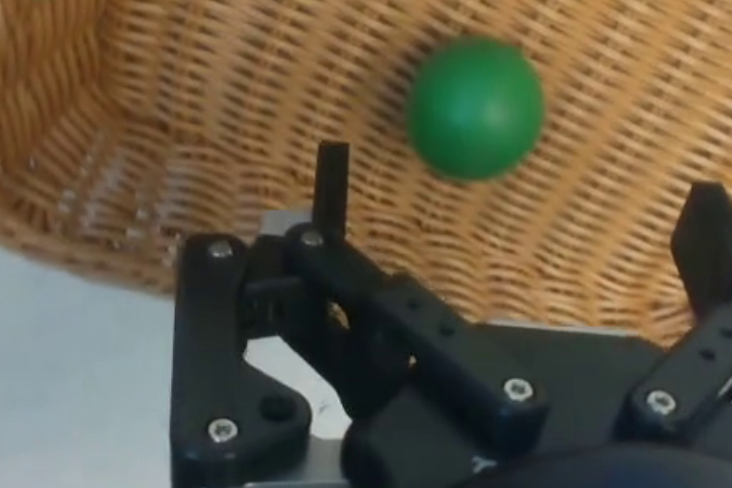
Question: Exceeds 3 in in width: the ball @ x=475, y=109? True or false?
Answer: False.

